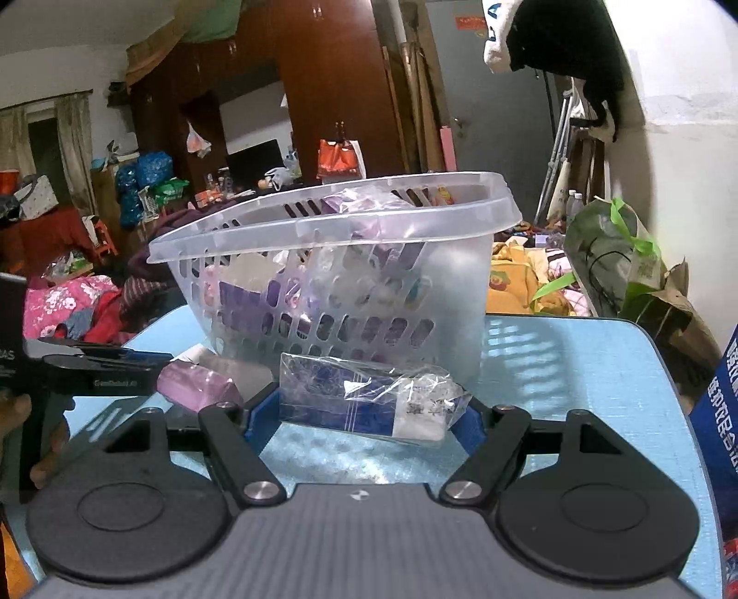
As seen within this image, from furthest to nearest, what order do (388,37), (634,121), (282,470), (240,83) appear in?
(240,83)
(388,37)
(634,121)
(282,470)

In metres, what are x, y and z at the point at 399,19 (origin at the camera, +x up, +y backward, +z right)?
(2.316, -2.010, 0.261)

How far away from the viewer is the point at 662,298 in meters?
0.49

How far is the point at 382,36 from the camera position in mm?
1805

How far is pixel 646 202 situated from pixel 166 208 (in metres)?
3.25

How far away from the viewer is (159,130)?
8.435 ft

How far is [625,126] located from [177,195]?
319.2 centimetres

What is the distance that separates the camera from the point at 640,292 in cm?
56.6

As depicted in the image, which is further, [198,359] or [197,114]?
[197,114]

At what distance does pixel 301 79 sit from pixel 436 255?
8.229ft

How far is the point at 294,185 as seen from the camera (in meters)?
2.51

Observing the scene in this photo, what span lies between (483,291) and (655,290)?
0.72 metres

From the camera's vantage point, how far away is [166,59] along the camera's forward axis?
7.078 ft

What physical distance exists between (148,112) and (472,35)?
118.42 inches

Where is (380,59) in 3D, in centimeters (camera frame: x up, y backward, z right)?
(163.8, -182.2, 9.4)

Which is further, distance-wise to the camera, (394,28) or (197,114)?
(197,114)

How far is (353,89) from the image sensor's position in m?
1.98

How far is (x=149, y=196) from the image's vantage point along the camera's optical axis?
254.0 cm

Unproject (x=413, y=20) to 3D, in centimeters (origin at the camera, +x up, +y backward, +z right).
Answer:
(228.4, -198.9, 37.2)

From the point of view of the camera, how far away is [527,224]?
1497 mm

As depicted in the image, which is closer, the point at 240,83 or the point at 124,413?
the point at 124,413

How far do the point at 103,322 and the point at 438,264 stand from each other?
118.2 centimetres

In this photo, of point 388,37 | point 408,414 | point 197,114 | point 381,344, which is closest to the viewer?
point 408,414
